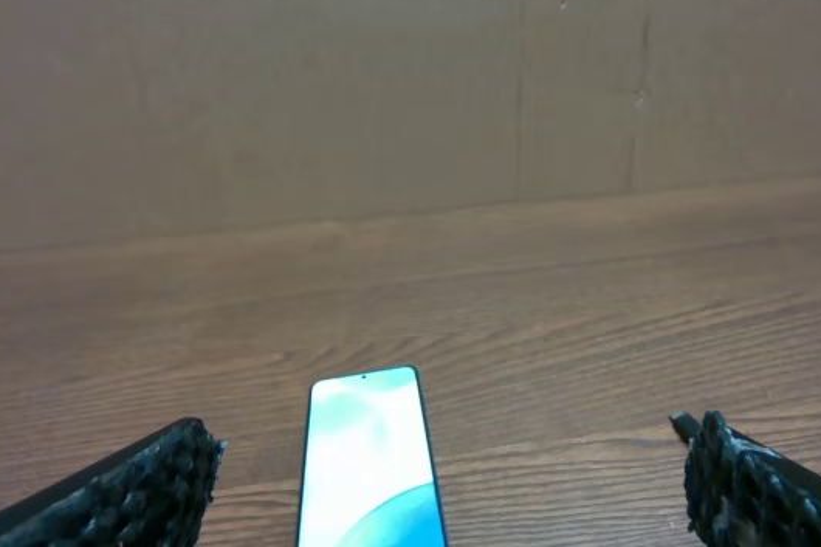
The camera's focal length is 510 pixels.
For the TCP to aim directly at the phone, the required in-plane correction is 4.7 centimetres to the left and 15.7 centimetres down.
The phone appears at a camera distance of 27.1 centimetres.
